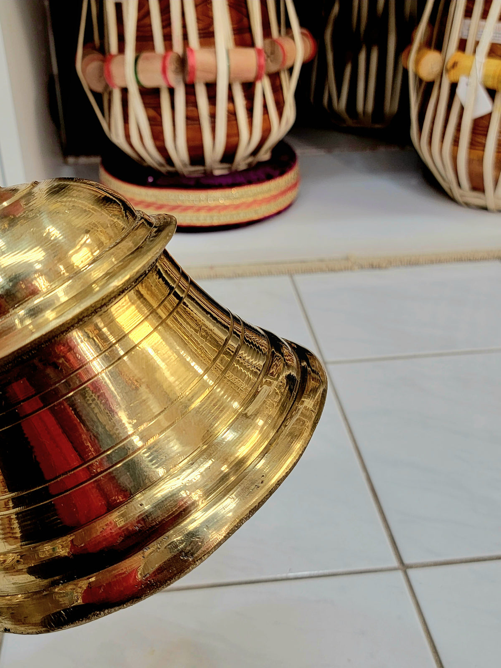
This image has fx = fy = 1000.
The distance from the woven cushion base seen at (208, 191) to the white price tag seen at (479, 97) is 27 cm.
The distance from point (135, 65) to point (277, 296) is 25 cm.
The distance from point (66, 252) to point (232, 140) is 51 cm.
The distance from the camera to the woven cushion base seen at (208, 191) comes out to 98 cm.
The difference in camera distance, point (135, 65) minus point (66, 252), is 44 cm.
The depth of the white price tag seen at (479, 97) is 95 cm.
